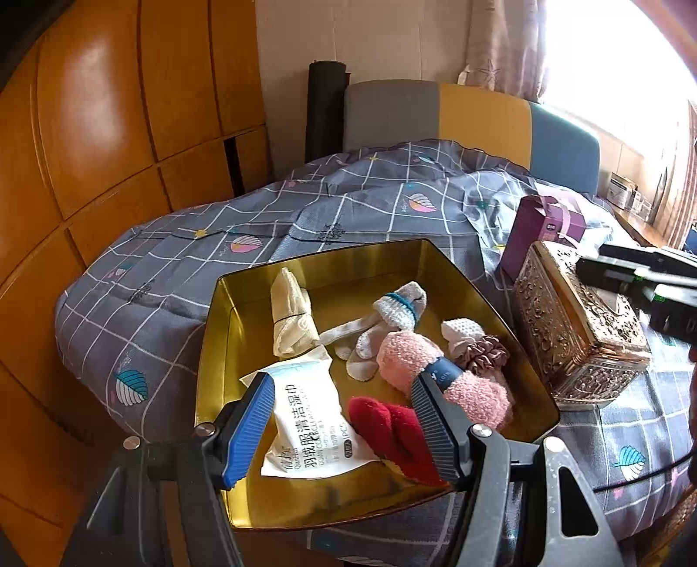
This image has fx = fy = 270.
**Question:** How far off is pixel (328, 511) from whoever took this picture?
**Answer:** roughly 0.162 m

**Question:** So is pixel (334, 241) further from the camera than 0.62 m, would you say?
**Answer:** no

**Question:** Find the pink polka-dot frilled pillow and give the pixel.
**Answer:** I can't see the pink polka-dot frilled pillow here.

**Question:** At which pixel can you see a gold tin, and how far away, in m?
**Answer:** (305, 502), 0.168 m

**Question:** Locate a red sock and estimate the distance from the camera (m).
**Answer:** (392, 432), 0.175 m

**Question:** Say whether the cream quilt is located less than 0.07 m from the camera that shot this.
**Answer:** This image doesn't seem to have a cream quilt in it.

